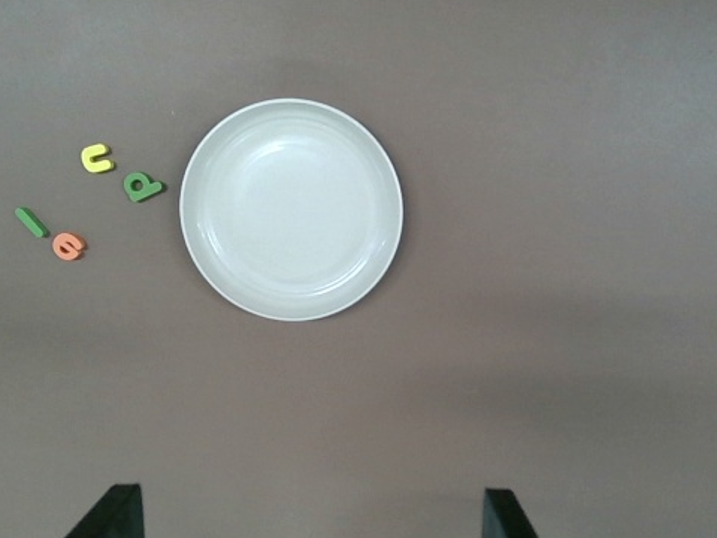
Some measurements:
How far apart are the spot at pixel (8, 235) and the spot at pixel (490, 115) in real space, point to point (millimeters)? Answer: about 463 millimeters
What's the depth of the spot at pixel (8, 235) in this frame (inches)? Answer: about 21.4 inches
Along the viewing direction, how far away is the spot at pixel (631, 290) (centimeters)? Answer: about 55.7 centimeters
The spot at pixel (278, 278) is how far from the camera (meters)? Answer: about 0.549 meters
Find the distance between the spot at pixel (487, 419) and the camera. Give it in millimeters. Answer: about 581 millimeters
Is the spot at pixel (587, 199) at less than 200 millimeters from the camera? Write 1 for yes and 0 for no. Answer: 0
